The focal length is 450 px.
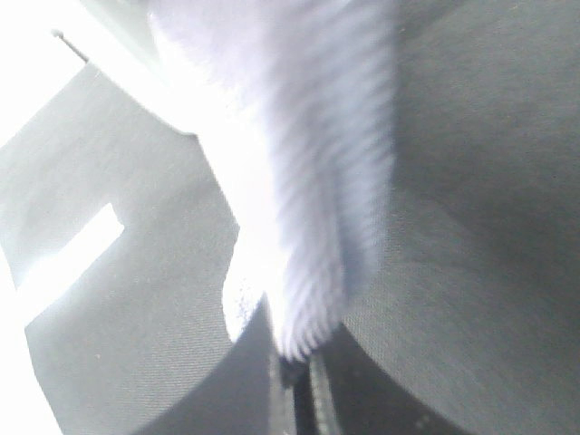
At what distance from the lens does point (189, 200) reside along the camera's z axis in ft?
1.312

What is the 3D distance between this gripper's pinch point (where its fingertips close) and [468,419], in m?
0.157

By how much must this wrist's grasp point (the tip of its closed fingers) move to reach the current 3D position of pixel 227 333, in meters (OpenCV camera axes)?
(-0.043, 0.060, 0.192)

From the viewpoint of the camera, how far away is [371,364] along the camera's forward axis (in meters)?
0.080

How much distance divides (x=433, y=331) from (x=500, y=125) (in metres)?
0.142

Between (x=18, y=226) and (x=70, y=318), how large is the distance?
0.177 metres

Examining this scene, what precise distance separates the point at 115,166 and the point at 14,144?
238 mm

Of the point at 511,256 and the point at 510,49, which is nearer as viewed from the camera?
the point at 511,256

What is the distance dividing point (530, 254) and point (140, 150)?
374 millimetres

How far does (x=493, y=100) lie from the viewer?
31.1cm

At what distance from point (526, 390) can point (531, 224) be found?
9.0cm

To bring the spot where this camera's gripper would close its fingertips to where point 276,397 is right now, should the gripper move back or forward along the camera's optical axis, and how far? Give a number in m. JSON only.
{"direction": "back", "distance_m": 0.051}

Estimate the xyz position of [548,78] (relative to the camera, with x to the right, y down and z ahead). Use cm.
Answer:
(16.9, -8.1, 30.0)

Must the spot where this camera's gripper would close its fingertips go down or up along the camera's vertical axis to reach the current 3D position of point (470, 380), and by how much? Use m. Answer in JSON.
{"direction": "down", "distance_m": 0.060}

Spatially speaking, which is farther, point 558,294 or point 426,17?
point 426,17

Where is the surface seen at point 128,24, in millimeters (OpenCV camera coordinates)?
(-102, -111, 288)

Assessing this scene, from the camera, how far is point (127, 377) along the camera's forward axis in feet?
1.091

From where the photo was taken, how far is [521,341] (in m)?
0.232

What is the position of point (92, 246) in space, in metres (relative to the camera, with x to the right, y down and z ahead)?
(-0.185, 0.042, 0.428)

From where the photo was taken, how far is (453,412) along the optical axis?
23.0cm

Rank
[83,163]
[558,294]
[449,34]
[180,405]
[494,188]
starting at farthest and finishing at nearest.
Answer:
[83,163] > [449,34] > [494,188] > [558,294] > [180,405]

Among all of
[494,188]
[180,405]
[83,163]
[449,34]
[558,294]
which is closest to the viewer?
[180,405]

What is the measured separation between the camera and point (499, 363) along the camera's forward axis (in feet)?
0.761

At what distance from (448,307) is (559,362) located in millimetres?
57

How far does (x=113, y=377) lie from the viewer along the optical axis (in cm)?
33.8

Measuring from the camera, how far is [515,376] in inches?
8.90

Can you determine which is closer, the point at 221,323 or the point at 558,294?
the point at 558,294
